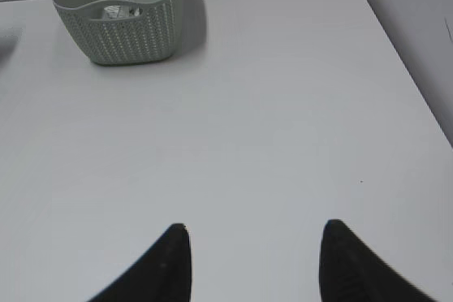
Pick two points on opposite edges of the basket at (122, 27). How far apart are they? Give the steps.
Physical span: about 13.4 cm
Opposite edges: (66, 28), (180, 28)
Span in the image = 180 - 66 = 114 px
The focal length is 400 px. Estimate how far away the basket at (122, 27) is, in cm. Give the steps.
Depth = focal length * physical span / span in the image = 400 * 13.4 / 114 = 47.0 cm
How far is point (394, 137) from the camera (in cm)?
44.9
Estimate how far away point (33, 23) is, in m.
0.592
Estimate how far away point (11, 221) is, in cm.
38.8
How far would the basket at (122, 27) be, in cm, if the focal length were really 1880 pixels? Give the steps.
Depth = focal length * physical span / span in the image = 1880 * 13.4 / 114 = 221.0 cm
